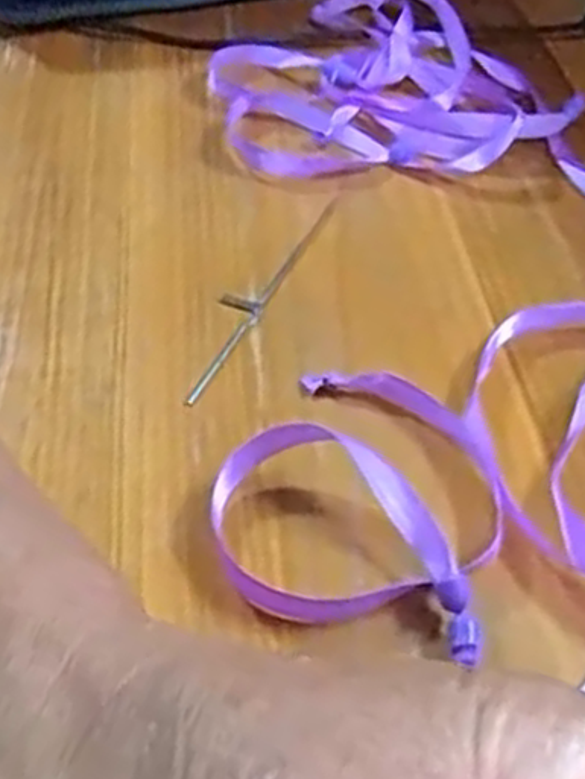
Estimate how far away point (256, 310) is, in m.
0.356
